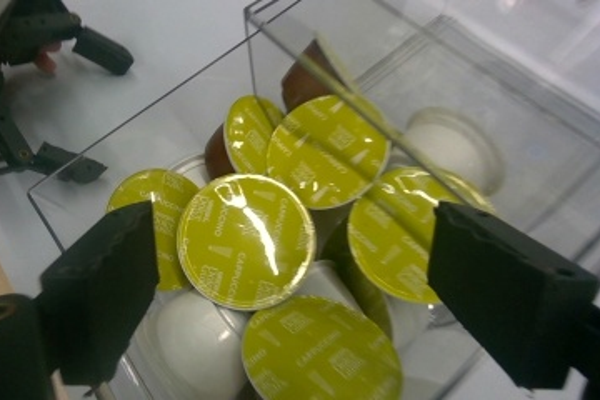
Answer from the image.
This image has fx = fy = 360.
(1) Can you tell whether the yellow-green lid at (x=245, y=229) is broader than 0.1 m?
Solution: No
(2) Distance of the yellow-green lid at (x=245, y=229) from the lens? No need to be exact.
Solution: 14 cm
